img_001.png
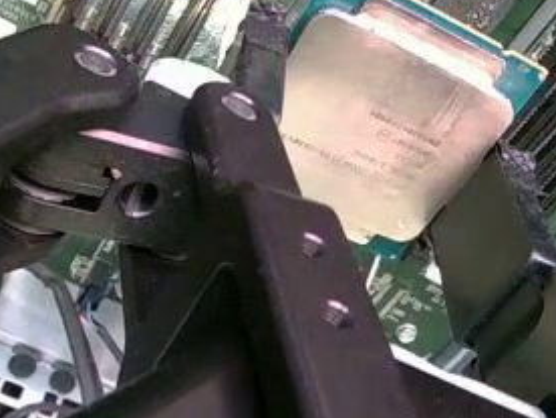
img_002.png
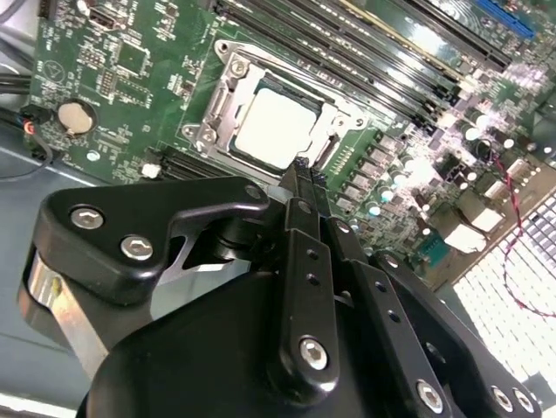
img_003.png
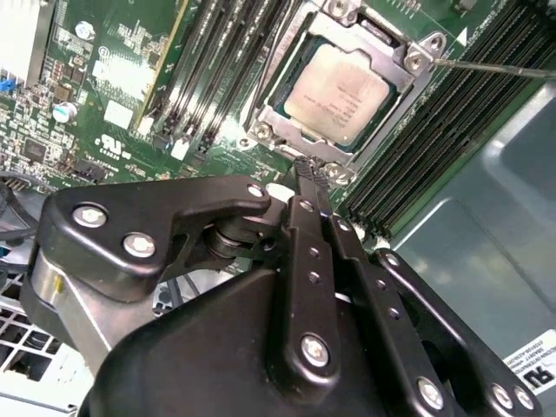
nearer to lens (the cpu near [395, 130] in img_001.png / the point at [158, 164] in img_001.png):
the point at [158, 164] in img_001.png
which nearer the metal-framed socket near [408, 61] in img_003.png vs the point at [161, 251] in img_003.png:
the point at [161, 251] in img_003.png
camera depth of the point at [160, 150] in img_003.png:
19.8 cm
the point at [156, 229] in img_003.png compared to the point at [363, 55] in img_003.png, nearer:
the point at [156, 229] in img_003.png
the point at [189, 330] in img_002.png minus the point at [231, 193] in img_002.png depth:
-4.1 cm
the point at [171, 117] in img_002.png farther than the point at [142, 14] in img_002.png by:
3.1 cm
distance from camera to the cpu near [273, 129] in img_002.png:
21.3 cm
